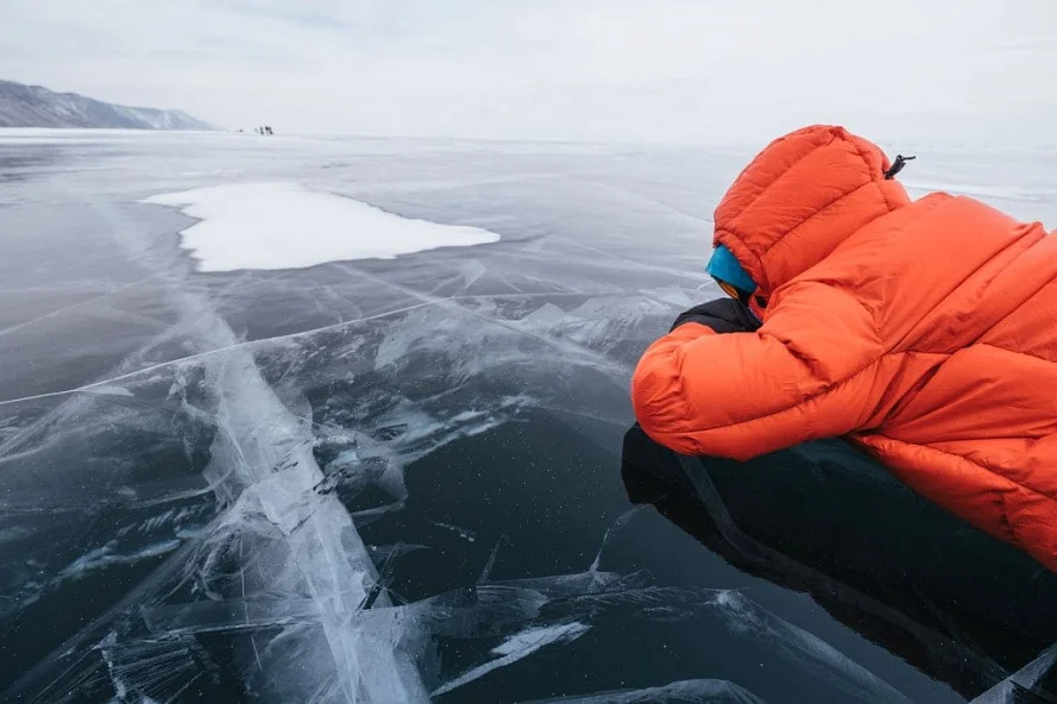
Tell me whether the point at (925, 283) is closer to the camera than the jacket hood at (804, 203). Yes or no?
Yes.
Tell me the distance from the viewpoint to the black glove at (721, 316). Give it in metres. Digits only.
1.211
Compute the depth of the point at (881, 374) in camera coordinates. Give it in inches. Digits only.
36.1
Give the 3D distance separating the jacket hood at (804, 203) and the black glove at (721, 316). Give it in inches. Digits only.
10.0
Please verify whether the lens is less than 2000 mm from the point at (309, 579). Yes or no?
Yes.
